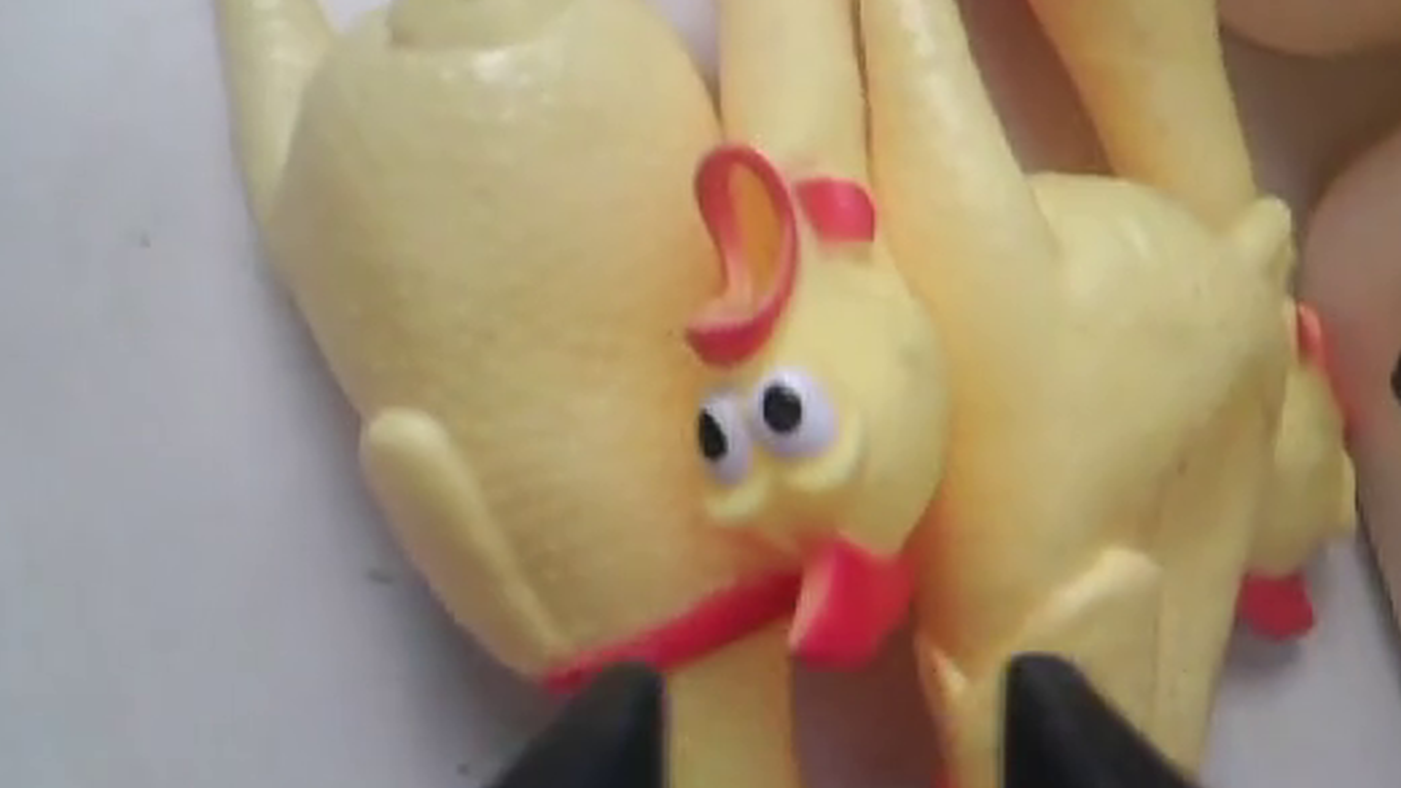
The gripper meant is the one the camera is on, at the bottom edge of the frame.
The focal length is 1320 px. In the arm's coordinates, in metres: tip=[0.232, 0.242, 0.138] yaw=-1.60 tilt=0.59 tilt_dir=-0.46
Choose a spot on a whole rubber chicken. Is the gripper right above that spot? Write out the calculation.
Whole rubber chicken: pixel (471, 162)
Spot straight below the gripper: (608, 684)
Offset right in the picture ~ -0.033 m
Offset up in the picture ~ 0.079 m
Picture right, in the arm's axes = (cos(yaw), sin(yaw)) = (cos(-1.60), sin(-1.60)) = (-0.029, -1.000)
Picture up, in the arm's axes = (-sin(yaw), cos(yaw)) = (1.000, -0.029)
Move = offset right * picture right + offset up * picture up = -0.033 * (-0.029, -1.000) + 0.079 * (1.000, -0.029) = (0.080, 0.031) m
Goal = tip + move = (0.232, 0.242) + (0.080, 0.031) = (0.312, 0.273) m
Distance to move = sqrt(0.080**2 + 0.031**2) = 0.086 m
Lined up (within 0.02 m)? 0.086 >= 0.02, so no
